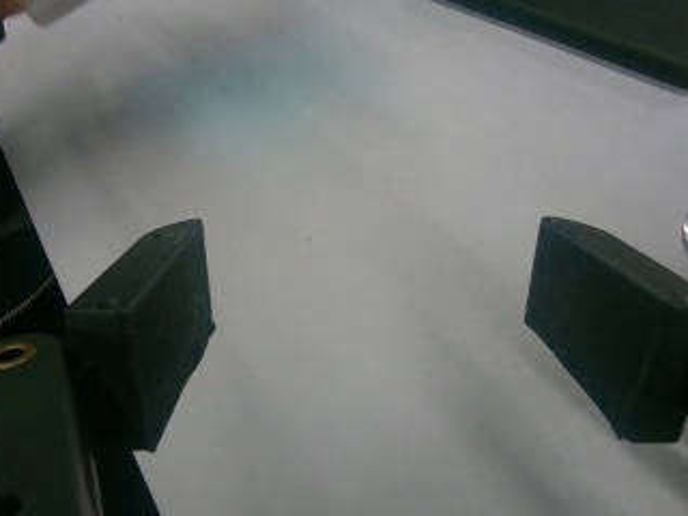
Q: If I drew a straight line from pixel (x=418, y=261) to pixel (x=661, y=203), how long would it be? Answer in centimeters. Return JSON.
A: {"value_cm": 8.9}
Q: Estimate the true distance between pixel (x=216, y=241) and pixel (x=145, y=93). Answer in centimeters. Return JSON.
A: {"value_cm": 15.2}
Q: Pixel (x=418, y=261) is how far from the camera? Answer in centimeters. Return JSON.
A: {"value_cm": 18.9}
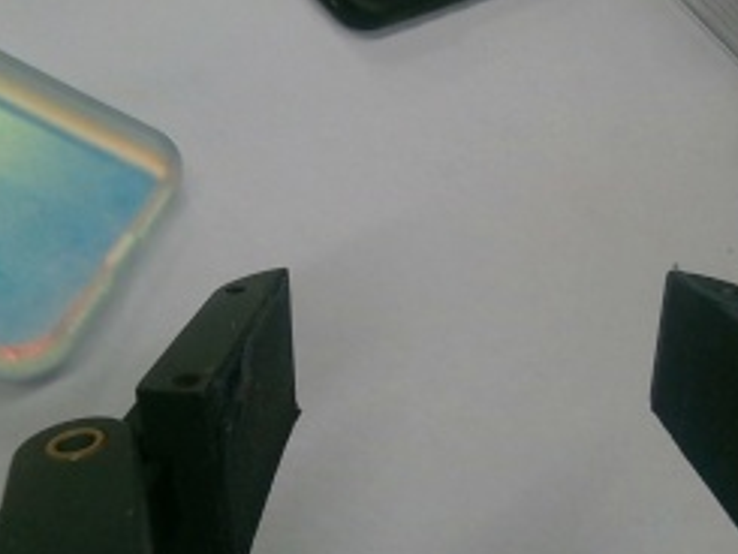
Q: If I drew a straight line from pixel (x=597, y=311) to pixel (x=329, y=474), how long would it be? Answer in centimeters. Return JSON.
A: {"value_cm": 10.9}
Q: Estimate the true distance between pixel (x=480, y=329) and pixel (x=134, y=133). Answer in centimeters. Return JSON.
A: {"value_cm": 11.3}
Q: Pixel (x=329, y=474) is how far from the camera? Answer in centimeters. Return JSON.
A: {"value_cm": 15.9}
